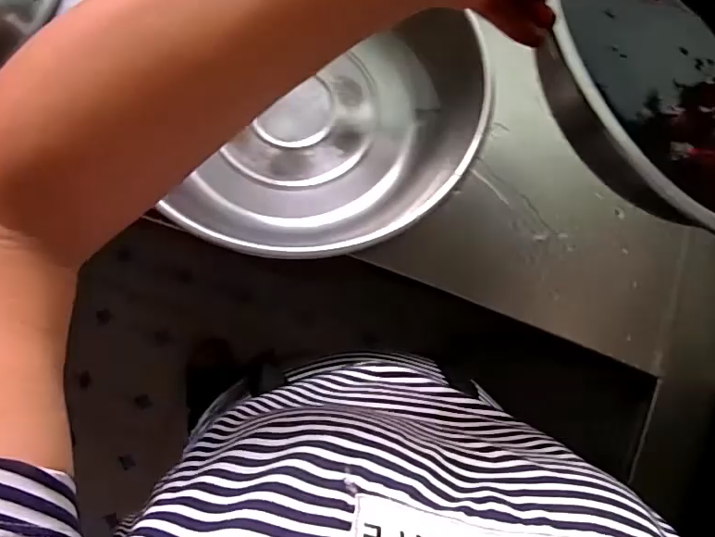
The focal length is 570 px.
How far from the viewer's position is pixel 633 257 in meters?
0.553

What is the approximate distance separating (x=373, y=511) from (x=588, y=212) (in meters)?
0.444

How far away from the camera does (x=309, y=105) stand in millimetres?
508

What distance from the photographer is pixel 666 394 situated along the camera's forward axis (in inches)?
21.49

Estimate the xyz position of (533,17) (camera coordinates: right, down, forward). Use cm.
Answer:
(8.1, -12.1, 24.0)

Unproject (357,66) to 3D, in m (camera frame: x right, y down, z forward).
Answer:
(0.000, -0.194, 0.523)

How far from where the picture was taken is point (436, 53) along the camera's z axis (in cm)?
53.3

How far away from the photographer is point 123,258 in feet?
4.200

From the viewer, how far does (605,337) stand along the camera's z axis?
1.771 feet

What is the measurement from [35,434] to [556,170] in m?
0.527

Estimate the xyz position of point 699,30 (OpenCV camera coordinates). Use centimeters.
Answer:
(24.0, -18.1, 33.0)

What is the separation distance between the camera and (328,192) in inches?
18.93

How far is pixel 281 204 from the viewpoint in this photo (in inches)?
18.62

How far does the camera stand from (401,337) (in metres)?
1.286
